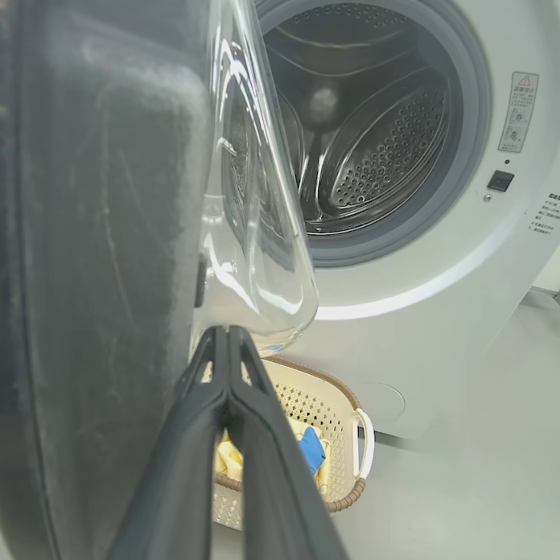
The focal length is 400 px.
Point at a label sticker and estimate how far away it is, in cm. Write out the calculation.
Location: (525, 81)
Endpoints: (511, 151), (526, 73)
Size in the image = √((526 - 511)² + (151 - 73)²) = 79 px
Actual size ≈ 7.8 cm
Distance from the camera = focal length × actual size / size in the image = 400 × 7.8 / 79 = 39.5 cm
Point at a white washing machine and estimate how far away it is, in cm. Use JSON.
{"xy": [463, 103], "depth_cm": 41.4}
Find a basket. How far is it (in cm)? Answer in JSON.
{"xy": [317, 399], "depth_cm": 62.2}
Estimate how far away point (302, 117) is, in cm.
75.4
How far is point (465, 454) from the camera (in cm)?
70.9
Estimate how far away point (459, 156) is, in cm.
44.2
